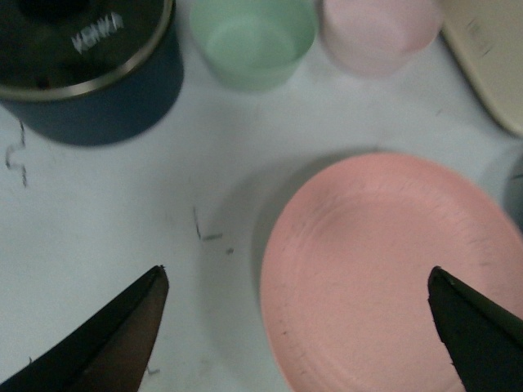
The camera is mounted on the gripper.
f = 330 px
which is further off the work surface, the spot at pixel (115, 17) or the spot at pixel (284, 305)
the spot at pixel (115, 17)
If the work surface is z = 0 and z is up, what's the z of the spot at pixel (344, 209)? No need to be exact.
approximately 16 mm
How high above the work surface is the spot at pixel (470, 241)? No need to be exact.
approximately 19 mm
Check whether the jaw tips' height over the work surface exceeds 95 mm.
yes
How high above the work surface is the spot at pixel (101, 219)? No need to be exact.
approximately 0 mm
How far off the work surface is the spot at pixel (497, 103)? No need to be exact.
approximately 25 mm
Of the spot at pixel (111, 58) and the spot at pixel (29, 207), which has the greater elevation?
the spot at pixel (111, 58)
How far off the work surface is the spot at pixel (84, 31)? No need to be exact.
approximately 97 mm
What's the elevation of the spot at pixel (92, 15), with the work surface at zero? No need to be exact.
approximately 98 mm
